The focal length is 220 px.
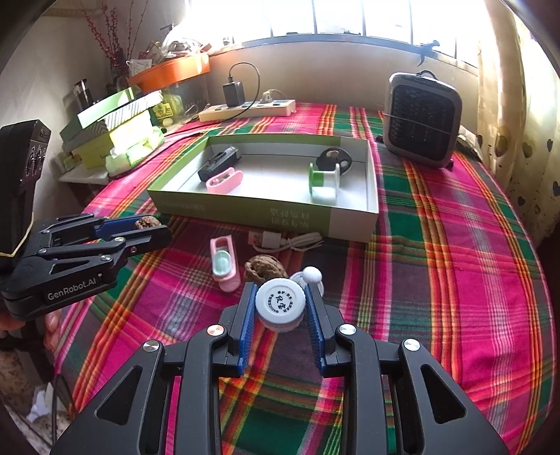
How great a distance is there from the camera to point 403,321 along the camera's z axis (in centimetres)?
12.6

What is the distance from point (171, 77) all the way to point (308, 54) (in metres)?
0.400

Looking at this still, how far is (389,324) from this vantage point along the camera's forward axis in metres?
0.127

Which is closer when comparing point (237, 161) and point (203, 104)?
point (237, 161)

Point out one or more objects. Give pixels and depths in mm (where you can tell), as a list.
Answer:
- white bottle cap (280,304): 108 mm
- white cable (286,241)
- pink clip (224,267): 149 mm

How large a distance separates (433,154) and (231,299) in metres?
0.311

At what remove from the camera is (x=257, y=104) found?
17.95 inches

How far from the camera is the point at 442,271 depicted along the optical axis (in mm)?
146

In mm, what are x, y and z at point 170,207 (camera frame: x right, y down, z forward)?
(-120, -31, 219)

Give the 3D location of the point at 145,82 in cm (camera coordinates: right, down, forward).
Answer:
(-41.2, -47.4, 44.6)

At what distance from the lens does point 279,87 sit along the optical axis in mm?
554

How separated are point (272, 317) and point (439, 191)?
258 mm

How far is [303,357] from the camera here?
0.399 ft

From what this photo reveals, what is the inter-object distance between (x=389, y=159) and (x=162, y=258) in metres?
0.316

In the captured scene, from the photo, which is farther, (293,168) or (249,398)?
(293,168)

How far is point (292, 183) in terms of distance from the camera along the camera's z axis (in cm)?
24.3

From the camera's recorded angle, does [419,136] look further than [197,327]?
Yes

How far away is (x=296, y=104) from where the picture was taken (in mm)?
505
